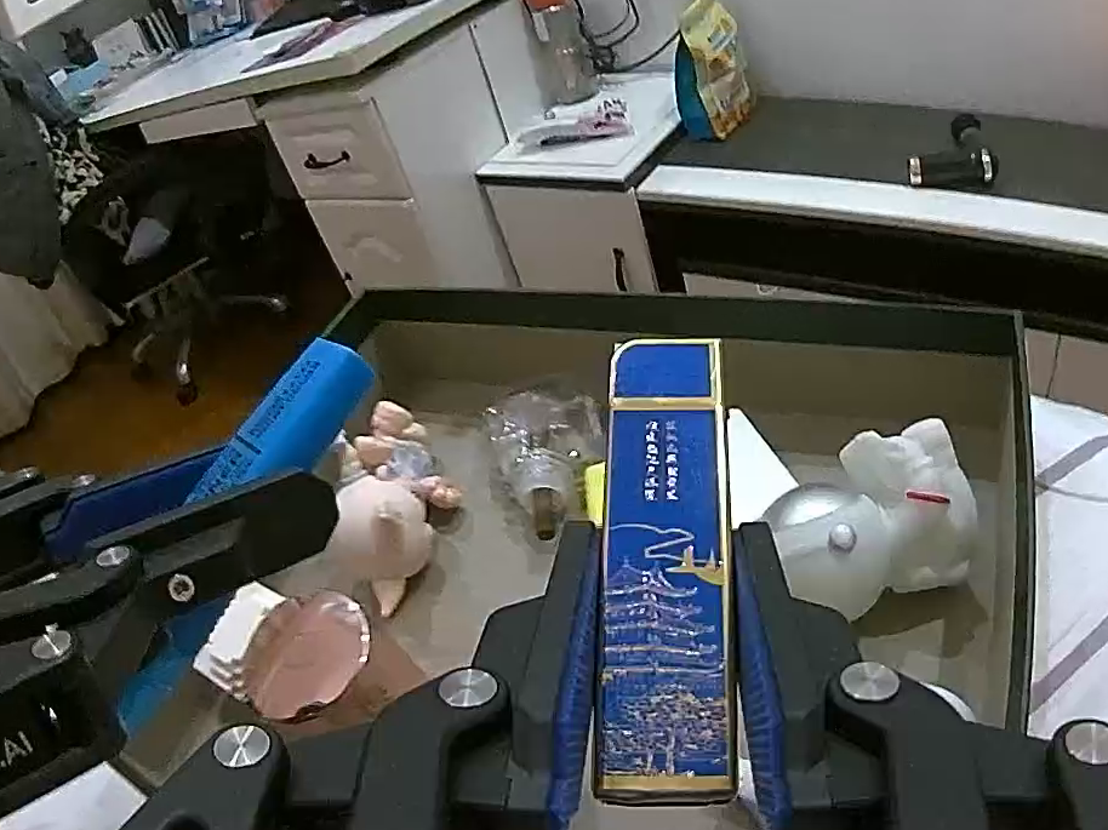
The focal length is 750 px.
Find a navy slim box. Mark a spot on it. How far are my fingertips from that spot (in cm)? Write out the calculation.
Where the fingertips would meet: pixel (667, 566), depth ≈ 12.9 cm
Navy slim box: pixel (667, 572), depth ≈ 10.8 cm
Forward = object depth − fingertip depth = 10.8 − 12.9 = -2.1 cm
Right of the fingertips ≈ 0.0 cm
Down from the fingertips ≈ -0.5 cm
Straight-line distance = √(forward² + right² + down²) = √((-2.1)² + 0.0² + (-0.5)²) = 2.2 cm
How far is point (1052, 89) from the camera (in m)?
1.05
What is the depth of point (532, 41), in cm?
127.7
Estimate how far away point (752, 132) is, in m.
1.20
